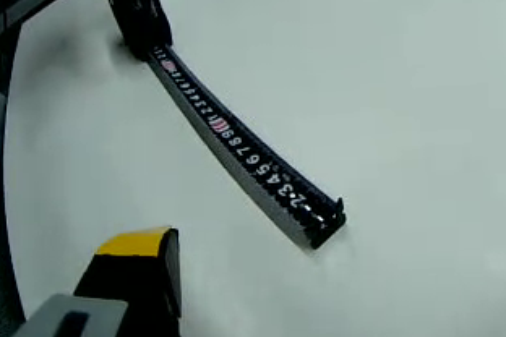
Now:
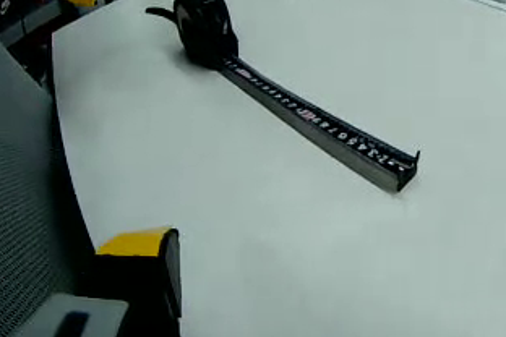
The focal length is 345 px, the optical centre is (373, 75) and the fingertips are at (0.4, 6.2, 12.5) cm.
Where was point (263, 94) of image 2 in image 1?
[181, 94]
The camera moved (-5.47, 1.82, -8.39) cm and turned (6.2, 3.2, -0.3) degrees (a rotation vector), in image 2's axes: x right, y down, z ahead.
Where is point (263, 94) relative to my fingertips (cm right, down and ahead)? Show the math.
Same point in image 1: (181, 94)
Lens distortion: too large to triangulate
Depth by eye ≈ 30.4 cm
Right of the camera ≈ -10.0 cm
Down from the camera ≈ 1.8 cm
Offset = (right, down, depth) - fingertips = (-10.0, 1.8, 30.4) - (0.4, 6.2, 12.5) = (-10.4, -4.4, 17.9) cm
Between the fingers? no
